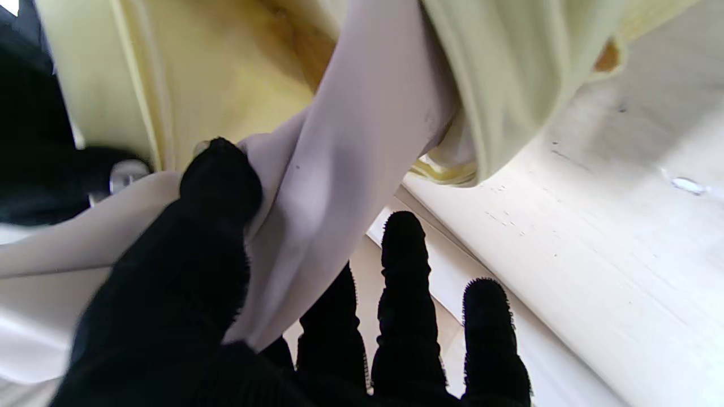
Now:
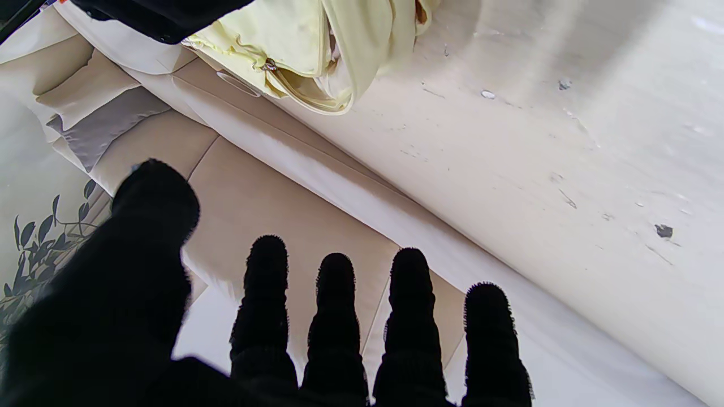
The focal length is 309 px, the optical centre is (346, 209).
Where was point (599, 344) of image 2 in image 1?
out of view
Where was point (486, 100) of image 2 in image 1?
[669, 191]
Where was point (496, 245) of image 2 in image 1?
[590, 355]
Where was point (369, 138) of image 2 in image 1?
[443, 186]
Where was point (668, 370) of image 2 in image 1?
out of view
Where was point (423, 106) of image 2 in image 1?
[537, 171]
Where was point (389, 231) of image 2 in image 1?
[446, 298]
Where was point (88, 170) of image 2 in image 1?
hidden
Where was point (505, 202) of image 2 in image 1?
[632, 321]
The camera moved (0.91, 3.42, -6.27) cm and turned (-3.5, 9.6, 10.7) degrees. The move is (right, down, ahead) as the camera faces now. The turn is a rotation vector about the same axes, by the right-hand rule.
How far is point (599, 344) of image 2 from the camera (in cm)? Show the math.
Match in image 1: out of view, so can't triangulate
Depth ≈ 38.9 cm
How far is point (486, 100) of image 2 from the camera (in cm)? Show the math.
Match in image 1: (669, 191)
Lens distortion: small
Corrected for the turn = (669, 191) rotated by (3.5, -9.6, -10.7) degrees = (570, 128)
Parallax in x = 570 - 486 = 84 px
Pixels from centre = 570 - 346 = 224 px
Depth = (focal length * move right - pixels from centre * move ahead) / parallax = (309 * 0.91 - 224 * (-6.27)) / 84 = (281.19 - (-1404.48)) / 84 = 1685.67 / 84 = 20.1 cm
